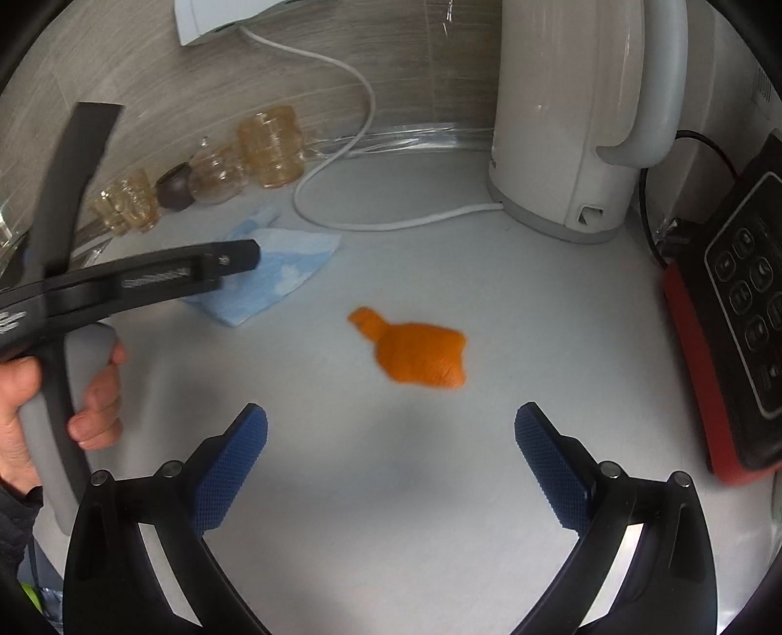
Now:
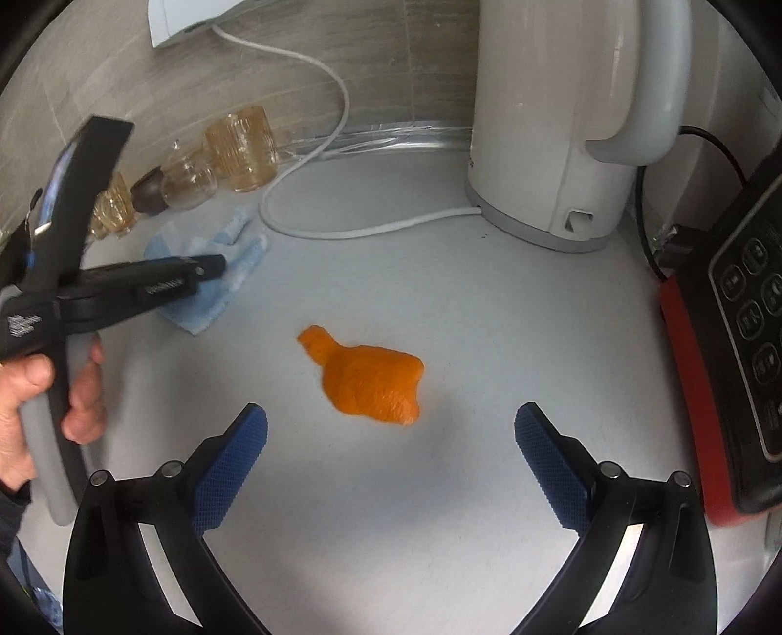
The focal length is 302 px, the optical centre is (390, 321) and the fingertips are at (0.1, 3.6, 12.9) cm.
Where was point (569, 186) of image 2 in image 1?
[582, 184]
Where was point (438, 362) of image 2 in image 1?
[477, 339]
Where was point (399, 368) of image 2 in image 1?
[446, 340]
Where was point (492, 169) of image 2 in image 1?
[513, 168]
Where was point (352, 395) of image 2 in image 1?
[406, 364]
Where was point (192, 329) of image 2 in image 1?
[231, 321]
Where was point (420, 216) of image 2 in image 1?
[447, 211]
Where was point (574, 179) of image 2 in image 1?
[587, 177]
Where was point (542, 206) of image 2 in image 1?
[558, 202]
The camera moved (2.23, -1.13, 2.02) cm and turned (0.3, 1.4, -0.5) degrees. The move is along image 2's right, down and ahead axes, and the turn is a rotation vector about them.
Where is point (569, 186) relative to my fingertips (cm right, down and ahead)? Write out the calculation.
Same point in image 1: (582, 184)
Lens distortion: too large to triangulate
Estimated depth ≈ 15.6 cm
Right of the camera ≈ 11.6 cm
Down from the camera ≈ -8.8 cm
Offset = (right, down, depth) − fingertips = (11.6, -8.8, 15.6) − (0.1, 3.6, 12.9) = (11.5, -12.4, 2.7) cm
Is that point where the fingertips would close? no
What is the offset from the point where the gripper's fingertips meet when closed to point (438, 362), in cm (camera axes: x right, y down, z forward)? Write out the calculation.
Same point in image 1: (477, 339)
Lens distortion: small
Without the rotation = (477, 339) rotated by (-0.3, -1.4, 0.5) degrees = (469, 341)
Shift in x = 469 − 438 = 31 px
Pixels from centre = 469 − 390 = 79 px
Depth = (focal length × move right − pixels from centre × move ahead) / shift = (302 × 2.23 − 79 × 2.02) / 31 = (673.46 − 159.58) / 31 = 513.88 / 31 = 16.6 cm
Right of the camera = (x − centre x) × depth / focal length = (438 − 390) × 16.6 / 302 = 2.6 cm
Down from the camera = (y − centre y) × depth / focal length = (362 − 321) × 16.6 / 302 = 2.3 cm
Offset = (right, down, depth) − fingertips = (2.6, 2.3, 16.6) − (0.1, 3.6, 12.9) = (2.5, -1.3, 3.7) cm
Is that point where the fingertips would close? no
